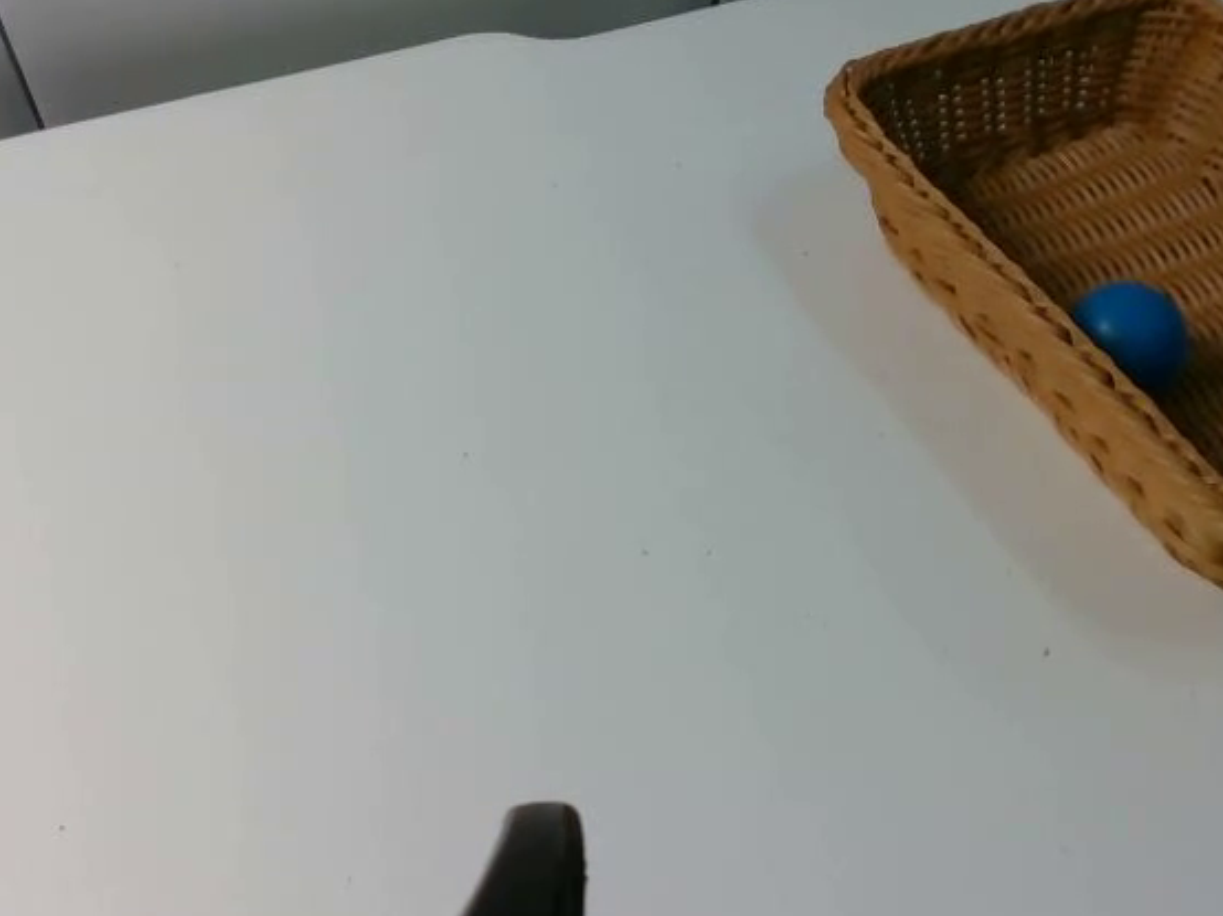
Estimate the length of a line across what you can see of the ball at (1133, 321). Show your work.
True span: about 4.6 cm
Endpoints: (1097, 285), (1181, 369)
Apparent span = sqrt((1181 - 1097)^2 + (369 - 285)^2) = 119 px
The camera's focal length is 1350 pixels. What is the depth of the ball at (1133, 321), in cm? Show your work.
Depth = focal length * true span / apparent span = 1350 * 4.6 / 119 = 52.2 cm
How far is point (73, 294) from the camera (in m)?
0.62
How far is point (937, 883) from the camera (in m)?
0.40
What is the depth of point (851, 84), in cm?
56.7
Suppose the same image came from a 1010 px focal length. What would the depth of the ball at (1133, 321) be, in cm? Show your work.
Depth = focal length * true span / apparent span = 1010 * 4.6 / 119 = 39.0 cm
